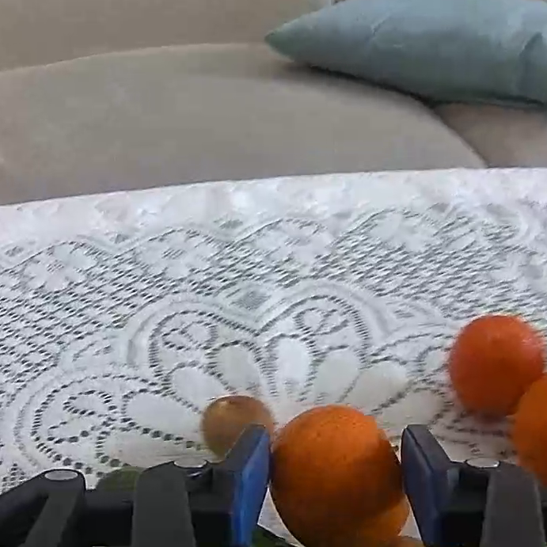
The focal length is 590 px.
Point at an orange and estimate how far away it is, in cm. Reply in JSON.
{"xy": [499, 354], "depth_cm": 23.2}
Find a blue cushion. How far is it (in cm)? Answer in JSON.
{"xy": [428, 43], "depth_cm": 65.6}
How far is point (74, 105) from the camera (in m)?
0.604
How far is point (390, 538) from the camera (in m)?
0.148
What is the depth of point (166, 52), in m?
0.811
